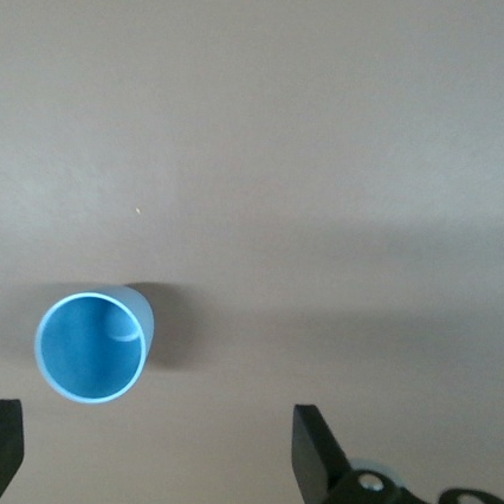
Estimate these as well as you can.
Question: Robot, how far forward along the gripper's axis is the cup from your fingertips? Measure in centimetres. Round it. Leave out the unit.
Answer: 24

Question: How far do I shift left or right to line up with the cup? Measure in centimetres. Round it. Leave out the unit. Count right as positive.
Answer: -7

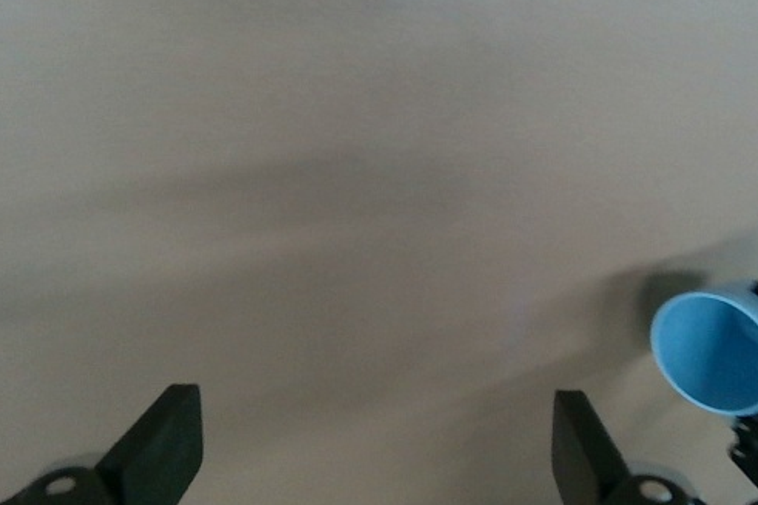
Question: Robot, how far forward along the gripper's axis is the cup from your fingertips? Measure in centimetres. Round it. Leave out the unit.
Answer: 28

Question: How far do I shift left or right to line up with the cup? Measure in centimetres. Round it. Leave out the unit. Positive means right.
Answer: +24

